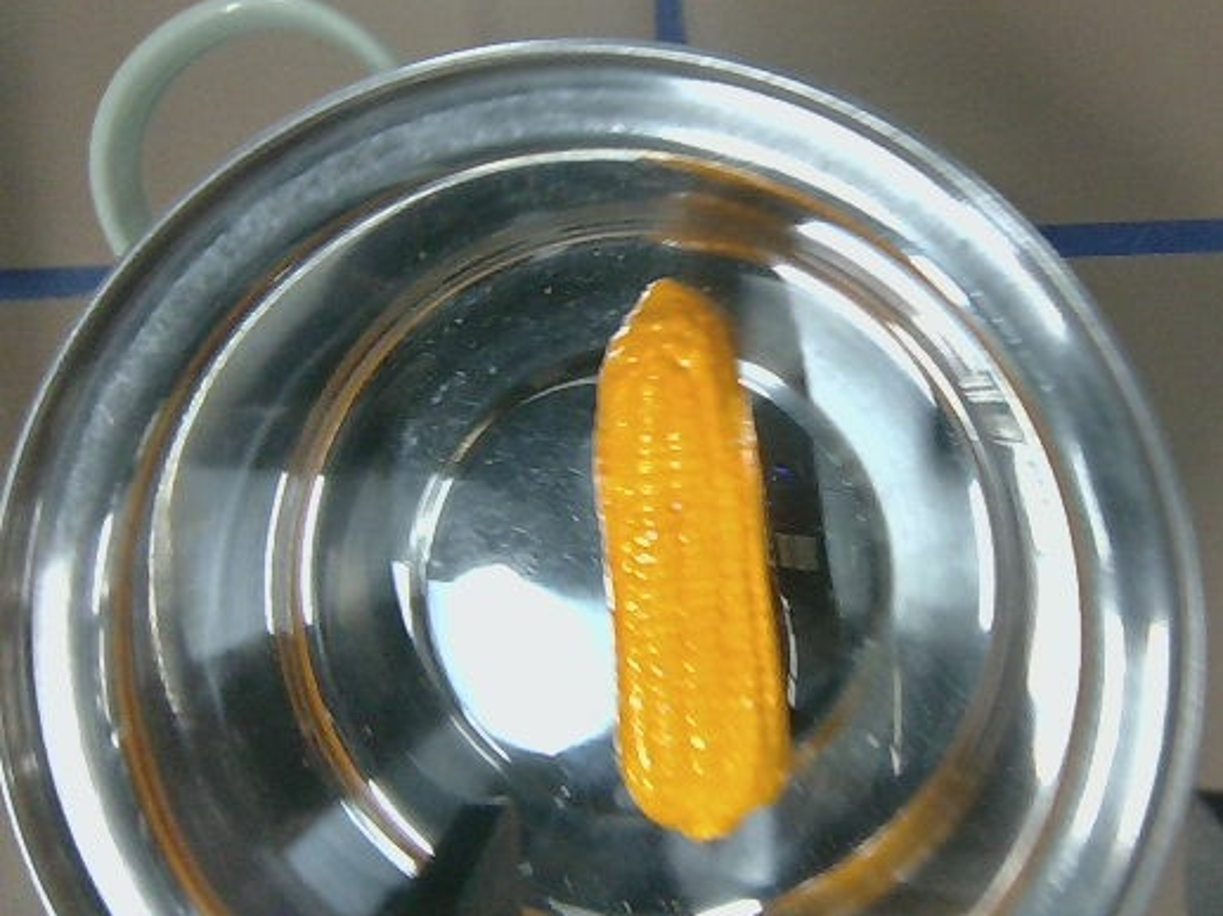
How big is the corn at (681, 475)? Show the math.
True size ≈ 13.4 cm
Edge pixels: (666, 280), (711, 839)
Size in the image = √((711 - 666)² + (839 - 280)²) = 561 px
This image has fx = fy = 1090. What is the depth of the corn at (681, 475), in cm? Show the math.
Depth = focal length × true size / size in the image = 1090 × 13.4 / 561 = 26.0 cm
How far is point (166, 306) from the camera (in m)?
0.219
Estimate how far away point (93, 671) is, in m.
0.226
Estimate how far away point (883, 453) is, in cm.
29.2
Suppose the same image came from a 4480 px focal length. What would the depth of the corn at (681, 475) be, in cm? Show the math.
Depth = focal length × true size / size in the image = 4480 × 13.4 / 561 = 107.0 cm
